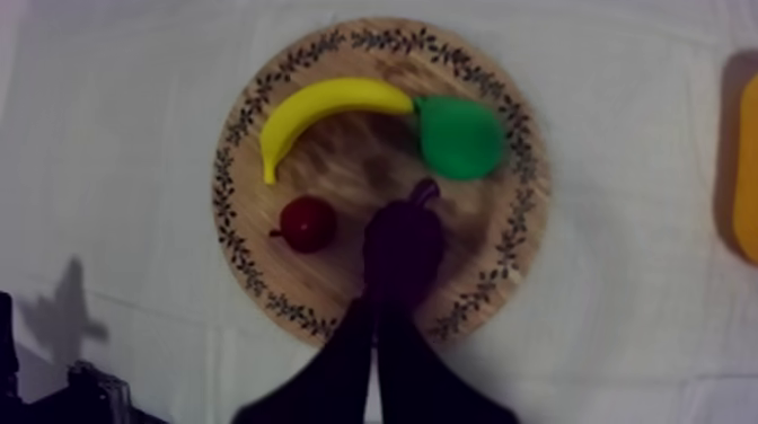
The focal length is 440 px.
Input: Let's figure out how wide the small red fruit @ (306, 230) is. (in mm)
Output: 49 millimetres
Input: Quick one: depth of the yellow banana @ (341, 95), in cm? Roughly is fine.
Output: 35 centimetres
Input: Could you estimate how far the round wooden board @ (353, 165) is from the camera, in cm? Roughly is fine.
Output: 38 centimetres
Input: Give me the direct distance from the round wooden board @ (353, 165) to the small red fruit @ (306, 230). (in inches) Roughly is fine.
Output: 3 inches
